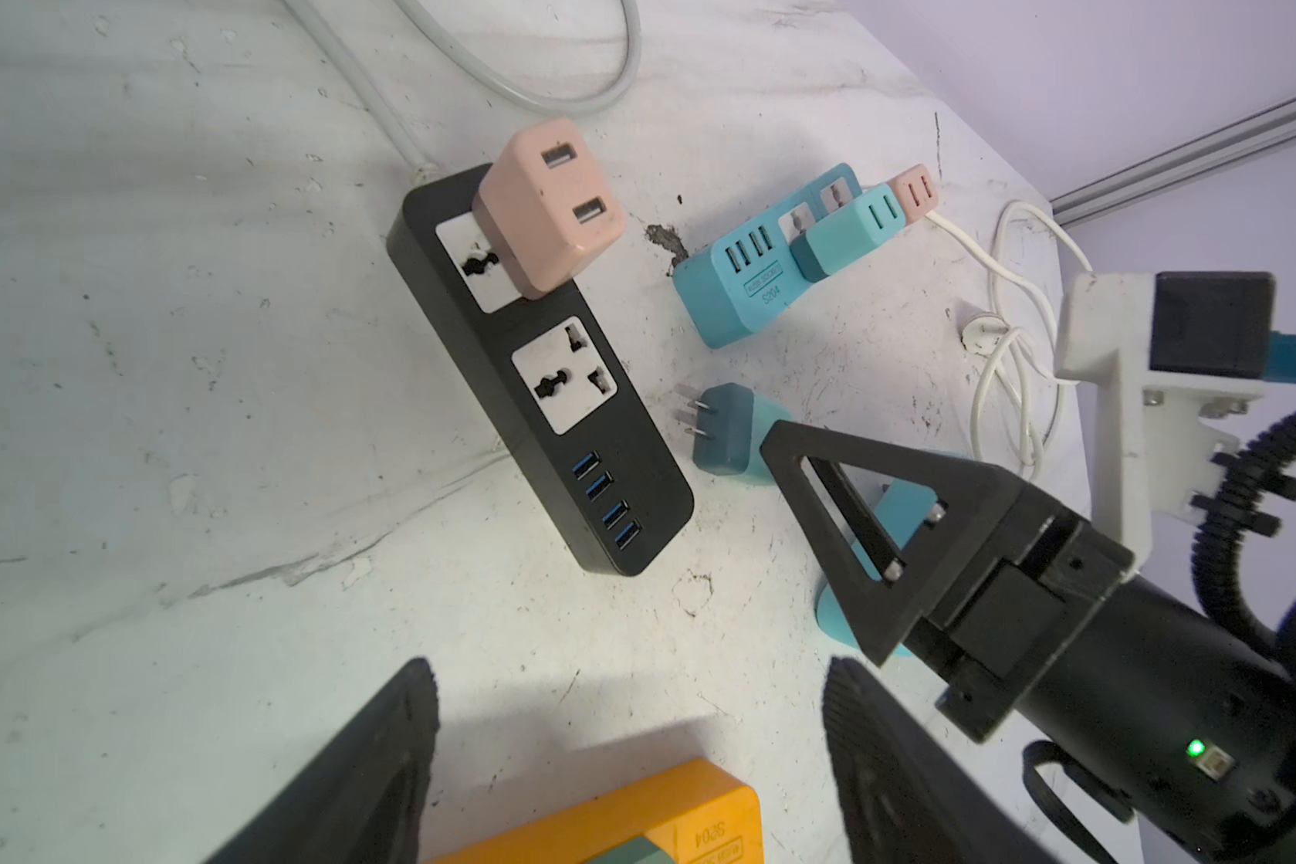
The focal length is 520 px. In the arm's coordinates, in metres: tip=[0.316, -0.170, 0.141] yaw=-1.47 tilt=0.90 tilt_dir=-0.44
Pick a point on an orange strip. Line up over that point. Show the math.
Orange strip: pixel (634, 821)
Spot straight below the gripper: (453, 620)
Gap right in the image ≈ 0.067 m
Gap up in the image ≈ -0.068 m
Image right, in the arm's axes = (cos(yaw), sin(yaw)) = (cos(-1.47), sin(-1.47)) = (0.101, -0.995)
Image up, in the arm's axes = (-sin(yaw), cos(yaw)) = (0.995, 0.101)
Move = gap right × image right + gap up × image up = 0.067 × (0.101, -0.995) + (-0.068) × (0.995, 0.101) = (-0.061, -0.074) m
New position = tip + move = (0.316, -0.170) + (-0.061, -0.074) = (0.255, -0.244) m
Distance to move = √((-0.061)² + (-0.074)²) = 0.096 m
Already lined up (within 0.02 m)? 0.096 ≥ 0.02, so no
